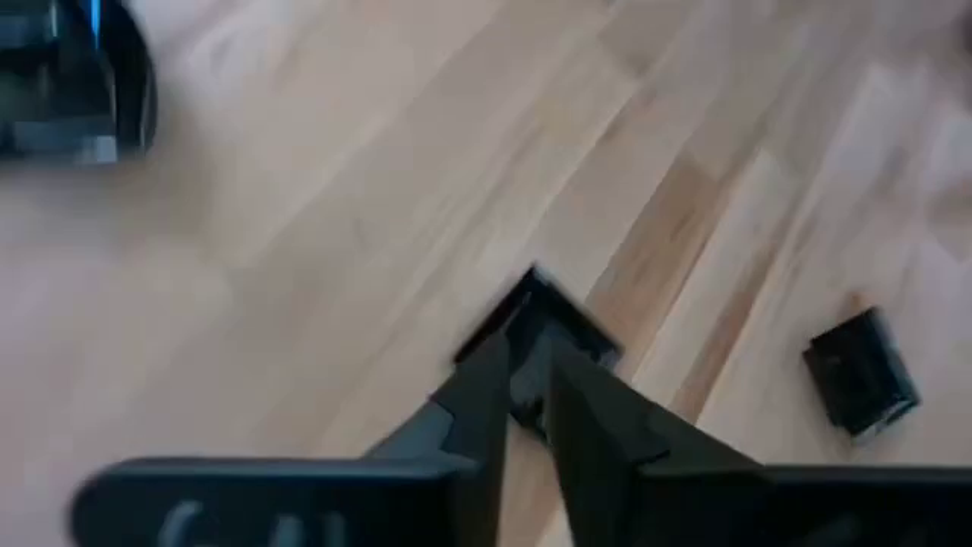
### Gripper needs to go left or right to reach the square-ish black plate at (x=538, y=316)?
right

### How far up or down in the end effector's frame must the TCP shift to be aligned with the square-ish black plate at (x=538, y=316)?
4.3 centimetres down

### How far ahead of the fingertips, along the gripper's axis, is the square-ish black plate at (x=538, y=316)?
11.8 centimetres

